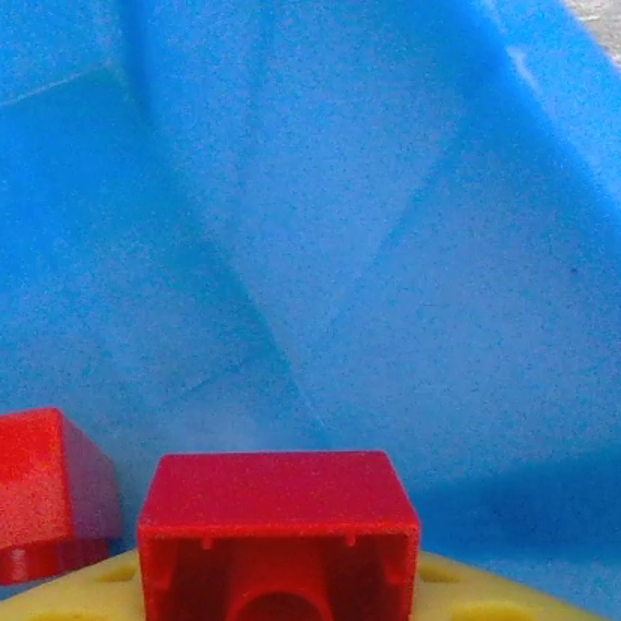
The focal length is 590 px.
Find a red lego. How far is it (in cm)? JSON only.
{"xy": [279, 555], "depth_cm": 6.2}
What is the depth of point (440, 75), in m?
0.062
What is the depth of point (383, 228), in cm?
8.5
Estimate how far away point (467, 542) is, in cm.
10.7
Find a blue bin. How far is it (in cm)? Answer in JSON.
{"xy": [405, 228], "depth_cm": 8.1}
